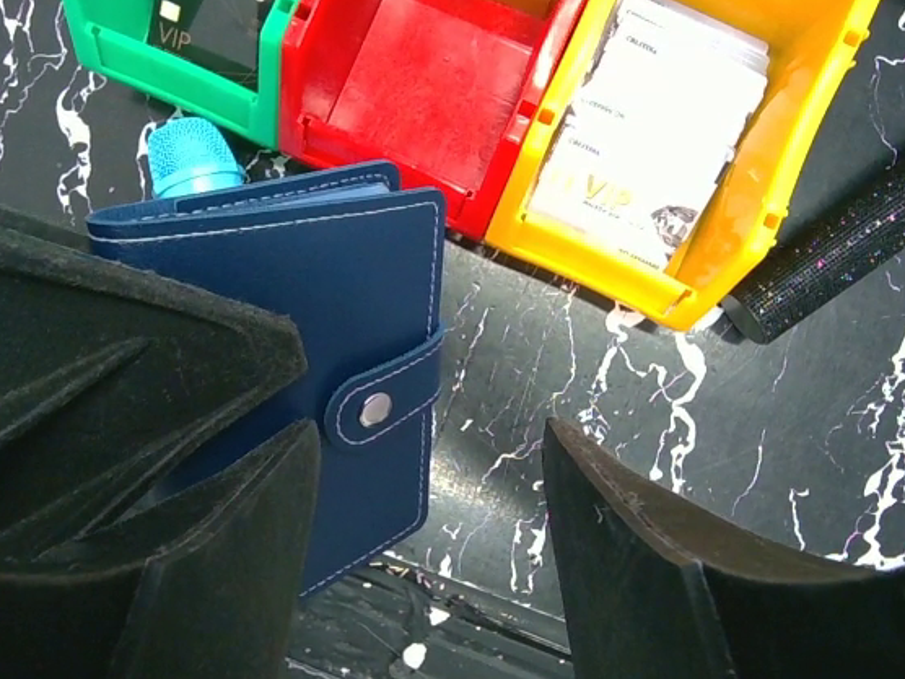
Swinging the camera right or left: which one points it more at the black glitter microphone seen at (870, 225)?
Right
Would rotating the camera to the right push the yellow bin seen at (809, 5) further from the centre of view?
No
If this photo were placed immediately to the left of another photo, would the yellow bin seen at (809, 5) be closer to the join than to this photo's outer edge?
Yes
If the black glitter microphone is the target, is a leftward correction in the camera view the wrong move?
Yes
